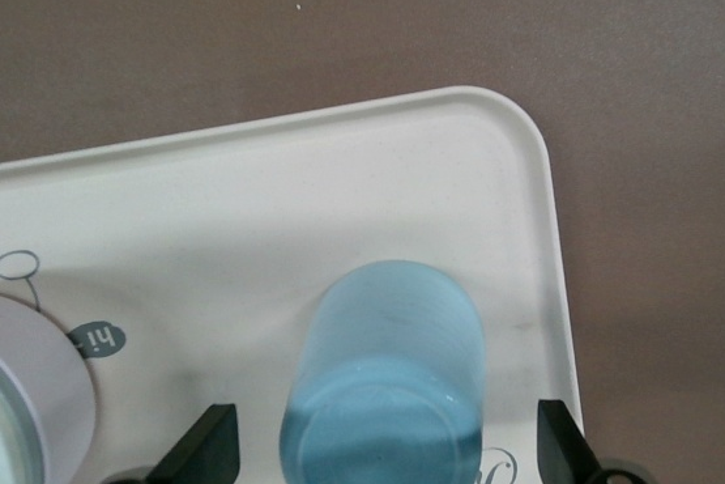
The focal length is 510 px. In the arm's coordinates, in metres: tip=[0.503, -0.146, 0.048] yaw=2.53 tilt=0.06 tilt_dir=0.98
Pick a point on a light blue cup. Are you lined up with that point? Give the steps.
Light blue cup: at (384, 398)
Going straight down, the gripper lands at: (390, 411)
Gap right in the image ≈ 0.001 m
Gap up in the image ≈ 0.023 m
Image right, in the arm's axes = (cos(yaw), sin(yaw)) = (cos(2.53), sin(2.53)) = (-0.819, 0.574)
Image up, in the arm's axes = (-sin(yaw), cos(yaw)) = (-0.574, -0.819)
Move = gap right · image right + gap up · image up = 0.001 · (-0.819, 0.574) + 0.023 · (-0.574, -0.819) = (-0.014, -0.018) m
New position = tip + move = (0.503, -0.146) + (-0.014, -0.018) = (0.489, -0.164) m
Length of the move = √((-0.014)² + (-0.018)²) = 0.023 m
Lined up (within 0.02 m)? 0.023 ≥ 0.02, so no
